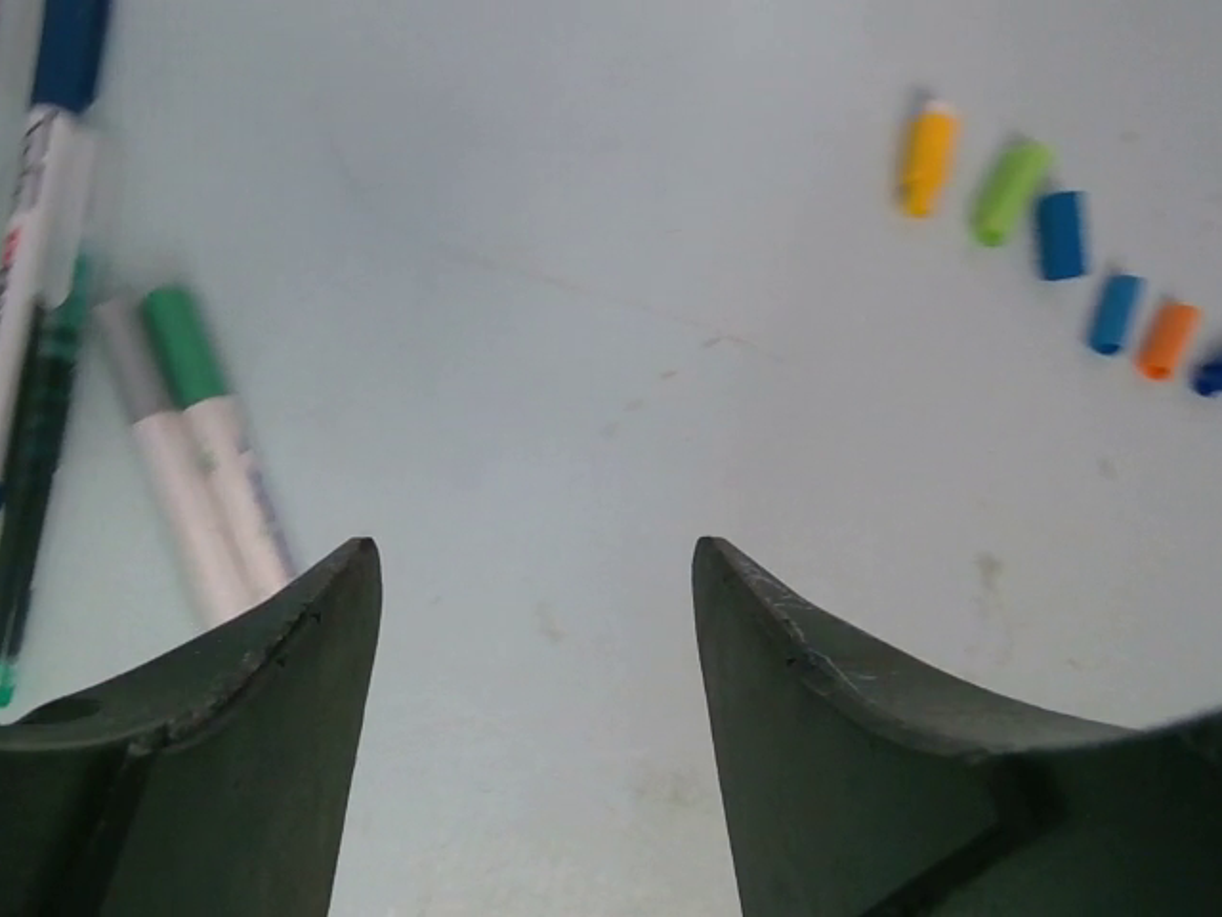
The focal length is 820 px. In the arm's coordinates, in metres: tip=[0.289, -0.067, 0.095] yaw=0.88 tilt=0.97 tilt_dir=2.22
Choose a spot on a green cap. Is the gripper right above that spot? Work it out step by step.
Green cap: pixel (176, 329)
Spot straight below the gripper: (438, 538)
Offset right in the picture ~ -0.070 m
Offset up in the picture ~ 0.054 m
Picture right, in the arm's axes = (cos(yaw), sin(yaw)) = (cos(0.88), sin(0.88)) = (0.637, 0.771)
Picture up, in the arm's axes = (-sin(yaw), cos(yaw)) = (-0.771, 0.637)
Move = offset right * picture right + offset up * picture up = -0.070 * (0.637, 0.771) + 0.054 * (-0.771, 0.637) = (-0.086, -0.020) m
Goal = tip + move = (0.289, -0.067) + (-0.086, -0.020) = (0.203, -0.087) m
Length of the move = sqrt((-0.086)**2 + (-0.020)**2) = 0.088 m
Lined up (within 0.02 m)? 0.088 >= 0.02, so no
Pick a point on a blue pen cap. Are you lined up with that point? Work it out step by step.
Blue pen cap: pixel (75, 75)
Spot straight below the gripper: (438, 538)
Offset right in the picture ~ -0.094 m
Offset up in the picture ~ 0.117 m
Picture right, in the arm's axes = (cos(yaw), sin(yaw)) = (cos(0.88), sin(0.88)) = (0.637, 0.771)
Picture up, in the arm's axes = (-sin(yaw), cos(yaw)) = (-0.771, 0.637)
Move = offset right * picture right + offset up * picture up = -0.094 * (0.637, 0.771) + 0.117 * (-0.771, 0.637) = (-0.150, 0.002) m
Goal = tip + move = (0.289, -0.067) + (-0.150, 0.002) = (0.139, -0.065) m
Length of the move = sqrt((-0.150)**2 + 0.002**2) = 0.150 m
Lined up (within 0.02 m)? 0.150 >= 0.02, so no
